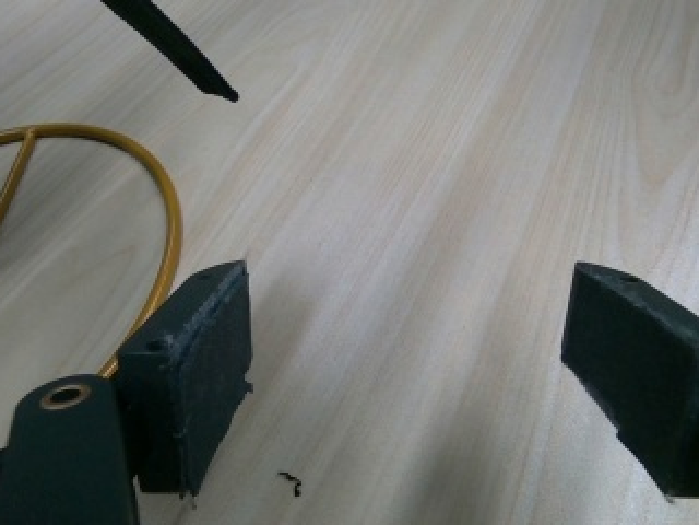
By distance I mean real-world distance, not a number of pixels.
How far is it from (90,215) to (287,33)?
132 millimetres

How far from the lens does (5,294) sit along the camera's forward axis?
6.99 inches

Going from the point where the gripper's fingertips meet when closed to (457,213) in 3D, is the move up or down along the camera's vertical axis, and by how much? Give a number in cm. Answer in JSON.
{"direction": "up", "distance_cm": 2.5}

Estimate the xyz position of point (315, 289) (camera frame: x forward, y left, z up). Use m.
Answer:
(0.162, 0.011, -0.009)

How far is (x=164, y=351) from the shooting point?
0.068 metres

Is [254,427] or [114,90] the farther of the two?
[114,90]

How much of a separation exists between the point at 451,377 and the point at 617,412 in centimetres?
6.1

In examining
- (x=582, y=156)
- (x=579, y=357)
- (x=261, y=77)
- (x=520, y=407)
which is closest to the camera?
(x=579, y=357)

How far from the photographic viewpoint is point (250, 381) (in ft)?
0.479

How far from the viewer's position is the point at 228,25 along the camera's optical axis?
0.835ft

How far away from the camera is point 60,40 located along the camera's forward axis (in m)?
0.266

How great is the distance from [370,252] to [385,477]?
0.240 ft

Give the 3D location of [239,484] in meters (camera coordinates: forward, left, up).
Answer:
(0.132, 0.031, -0.062)

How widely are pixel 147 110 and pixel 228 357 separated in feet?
0.584

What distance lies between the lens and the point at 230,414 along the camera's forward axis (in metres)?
0.089

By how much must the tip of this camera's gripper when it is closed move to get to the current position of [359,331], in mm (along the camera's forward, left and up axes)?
(39, 11, -14)

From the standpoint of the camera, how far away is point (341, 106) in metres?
0.210

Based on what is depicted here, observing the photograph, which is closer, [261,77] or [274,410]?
[274,410]

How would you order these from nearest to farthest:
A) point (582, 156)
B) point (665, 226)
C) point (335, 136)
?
1. point (665, 226)
2. point (582, 156)
3. point (335, 136)

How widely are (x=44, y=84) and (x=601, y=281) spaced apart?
0.274m

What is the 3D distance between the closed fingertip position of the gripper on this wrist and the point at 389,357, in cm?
4.0

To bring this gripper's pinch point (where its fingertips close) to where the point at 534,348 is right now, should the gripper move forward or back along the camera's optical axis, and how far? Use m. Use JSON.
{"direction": "forward", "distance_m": 0.029}

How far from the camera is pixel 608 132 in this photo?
0.183m

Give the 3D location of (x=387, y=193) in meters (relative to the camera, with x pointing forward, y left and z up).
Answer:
(0.180, -0.015, 0.026)

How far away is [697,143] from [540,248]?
0.081 m

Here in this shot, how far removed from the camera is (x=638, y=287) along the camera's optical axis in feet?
0.274
